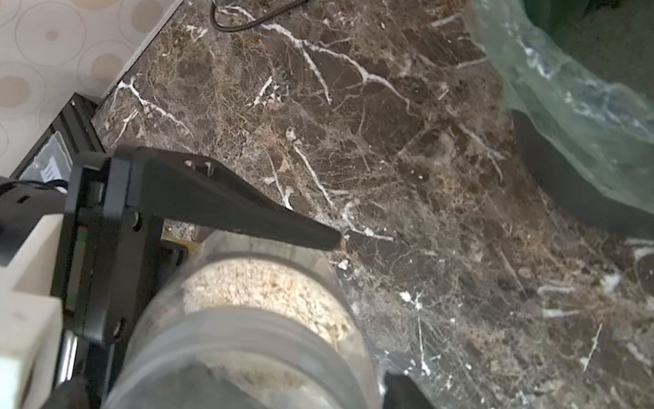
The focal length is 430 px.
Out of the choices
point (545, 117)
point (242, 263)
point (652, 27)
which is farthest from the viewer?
point (652, 27)

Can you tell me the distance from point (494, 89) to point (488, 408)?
0.833 feet

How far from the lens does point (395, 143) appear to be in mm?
458

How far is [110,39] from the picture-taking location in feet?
2.094

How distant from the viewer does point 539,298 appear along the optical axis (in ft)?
1.303

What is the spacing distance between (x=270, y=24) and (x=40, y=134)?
0.461 m

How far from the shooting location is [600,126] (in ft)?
0.558

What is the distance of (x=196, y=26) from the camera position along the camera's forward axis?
587mm

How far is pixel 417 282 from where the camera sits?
1.409 ft

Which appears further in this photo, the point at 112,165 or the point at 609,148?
the point at 609,148

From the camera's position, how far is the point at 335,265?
0.457m

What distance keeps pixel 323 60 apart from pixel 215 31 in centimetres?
18.0

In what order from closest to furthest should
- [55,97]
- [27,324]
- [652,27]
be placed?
[27,324]
[652,27]
[55,97]

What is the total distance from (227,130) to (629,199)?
422 mm

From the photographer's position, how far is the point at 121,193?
0.145 m

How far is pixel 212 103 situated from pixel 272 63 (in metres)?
0.095

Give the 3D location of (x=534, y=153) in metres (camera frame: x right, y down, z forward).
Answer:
(0.163, -0.042, 0.393)

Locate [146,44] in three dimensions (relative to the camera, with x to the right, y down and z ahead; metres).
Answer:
(-0.306, -0.254, 0.669)

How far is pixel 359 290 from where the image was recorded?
446 millimetres

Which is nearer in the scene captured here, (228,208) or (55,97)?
(228,208)

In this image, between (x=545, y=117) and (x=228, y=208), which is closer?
(x=228, y=208)

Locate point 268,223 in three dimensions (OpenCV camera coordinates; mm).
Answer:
(-23, 6, 164)

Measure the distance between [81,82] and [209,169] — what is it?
622 mm
